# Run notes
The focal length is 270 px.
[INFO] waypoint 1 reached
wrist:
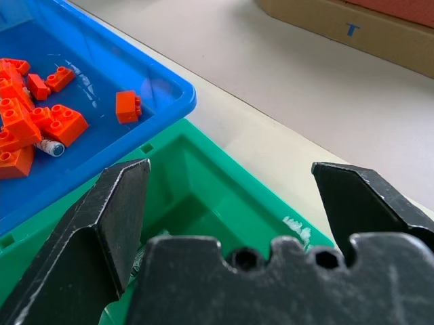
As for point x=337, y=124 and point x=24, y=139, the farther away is point x=337, y=124.
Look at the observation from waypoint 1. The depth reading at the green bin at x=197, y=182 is 20.5 centimeters.
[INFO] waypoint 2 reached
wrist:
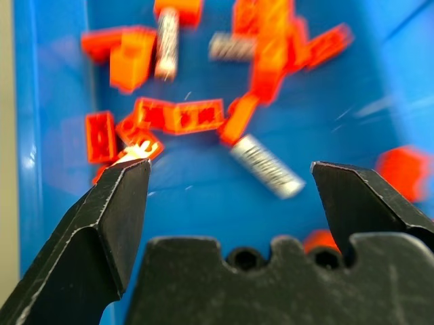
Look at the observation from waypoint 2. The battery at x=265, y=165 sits 16.3 centimeters from the camera.
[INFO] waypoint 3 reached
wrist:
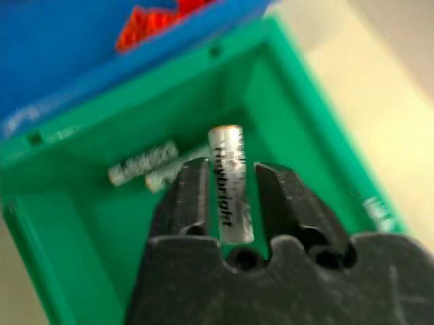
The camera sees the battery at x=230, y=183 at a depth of 12.0 centimeters.
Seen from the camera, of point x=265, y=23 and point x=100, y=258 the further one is point x=100, y=258.
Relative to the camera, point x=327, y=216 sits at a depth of 7.2 centimeters.
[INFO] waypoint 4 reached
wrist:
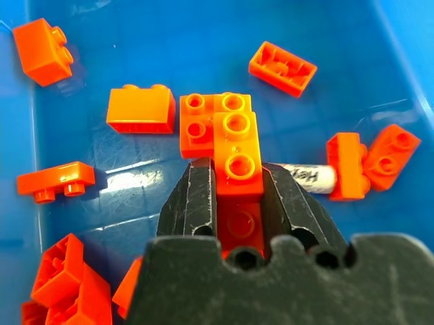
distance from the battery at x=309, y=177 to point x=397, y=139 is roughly 5.0 centimeters
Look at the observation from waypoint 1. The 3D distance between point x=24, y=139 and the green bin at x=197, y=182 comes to 15.7 centimeters.
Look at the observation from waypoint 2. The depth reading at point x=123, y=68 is 15.8 centimeters.
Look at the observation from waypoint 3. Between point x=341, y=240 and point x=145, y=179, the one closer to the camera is point x=341, y=240.
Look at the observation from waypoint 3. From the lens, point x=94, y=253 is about 17.5 centimeters away.
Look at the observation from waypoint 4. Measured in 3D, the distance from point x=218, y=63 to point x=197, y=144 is 5.7 centimeters.
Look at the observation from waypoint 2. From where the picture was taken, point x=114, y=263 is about 6.4 centimeters away.
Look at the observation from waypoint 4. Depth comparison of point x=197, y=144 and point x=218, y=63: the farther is point x=218, y=63.
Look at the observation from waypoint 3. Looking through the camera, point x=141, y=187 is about 18.7 centimeters away.
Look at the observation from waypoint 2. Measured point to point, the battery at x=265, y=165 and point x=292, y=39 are 8.7 centimeters apart.
